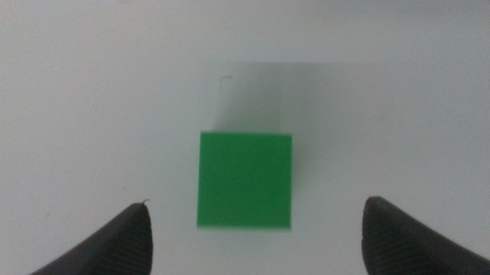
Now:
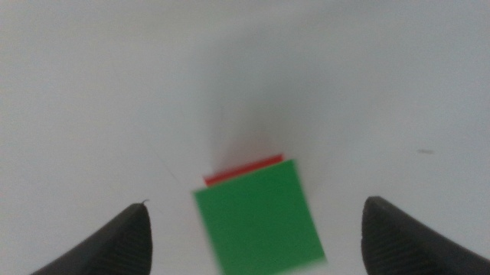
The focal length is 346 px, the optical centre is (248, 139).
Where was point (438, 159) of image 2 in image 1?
out of view
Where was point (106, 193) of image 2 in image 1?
out of view
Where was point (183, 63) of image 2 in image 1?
out of view
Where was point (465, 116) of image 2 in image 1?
out of view
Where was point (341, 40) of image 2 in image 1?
out of view
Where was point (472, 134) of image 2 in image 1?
out of view
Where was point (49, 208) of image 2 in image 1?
out of view
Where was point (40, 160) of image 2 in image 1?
out of view
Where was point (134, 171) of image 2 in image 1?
out of view
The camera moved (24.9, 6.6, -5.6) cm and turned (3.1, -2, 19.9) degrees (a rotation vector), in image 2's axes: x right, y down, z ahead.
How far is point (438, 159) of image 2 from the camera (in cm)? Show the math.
Same point in image 1: out of view, so can't triangulate
Depth by eye ~ 25.3 cm
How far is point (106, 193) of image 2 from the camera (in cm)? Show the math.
Same point in image 1: out of view, so can't triangulate
Depth by eye ~ 26.1 cm
